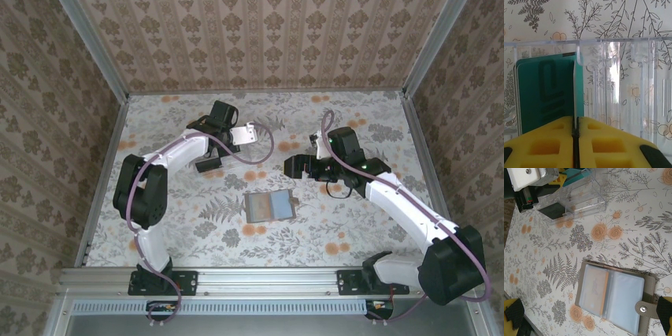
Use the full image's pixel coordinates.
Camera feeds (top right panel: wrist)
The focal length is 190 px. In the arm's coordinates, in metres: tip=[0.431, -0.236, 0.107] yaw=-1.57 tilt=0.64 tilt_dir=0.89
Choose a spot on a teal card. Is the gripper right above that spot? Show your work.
Teal card: at (544, 95)
Where the gripper would land: (624, 88)
Offset right in the image ~ -0.021 m
Offset up in the image ~ 0.013 m, after correcting for the viewing angle (in raw pixels, the point is below the landing spot)
Image right, in the arm's axes = (cos(yaw), sin(yaw)) = (cos(-1.57), sin(-1.57)) = (0.001, -1.000)
Image up, in the arm's axes = (-sin(yaw), cos(yaw)) = (1.000, 0.001)
Move = offset right * image right + offset up * image up = -0.021 * (0.001, -1.000) + 0.013 * (1.000, 0.001) = (0.013, 0.021) m
Target = tip + move = (0.431, -0.236) + (0.013, 0.021) = (0.444, -0.215) m
Length of the move = sqrt(0.013**2 + 0.021**2) = 0.025 m
Lined up (within 0.02 m)? 0.025 >= 0.02, so no
